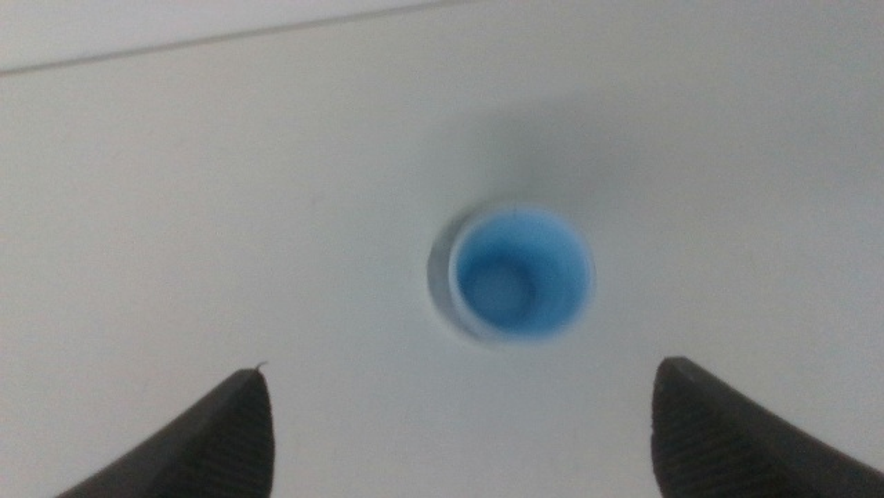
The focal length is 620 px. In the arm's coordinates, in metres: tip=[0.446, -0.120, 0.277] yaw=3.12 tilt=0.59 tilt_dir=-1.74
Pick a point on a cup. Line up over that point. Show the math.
Cup: pixel (524, 271)
Going straight down, the gripper lands at: (416, 387)
Gap right in the image ≈ 0.068 m
Gap up in the image ≈ 0.066 m
Image right, in the arm's axes = (cos(yaw), sin(yaw)) = (cos(3.12), sin(3.12)) = (-1.000, 0.022)
Image up, in the arm's axes = (-sin(yaw), cos(yaw)) = (-0.022, -1.000)
Move = gap right × image right + gap up × image up = 0.068 × (-1.000, 0.022) + 0.066 × (-0.022, -1.000) = (-0.069, -0.065) m
New position = tip + move = (0.446, -0.120) + (-0.069, -0.065) = (0.377, -0.185) m
Distance to move = √((-0.069)² + (-0.065)²) = 0.095 m
Lined up already (within 0.02 m)? 0.095 ≥ 0.02, so no
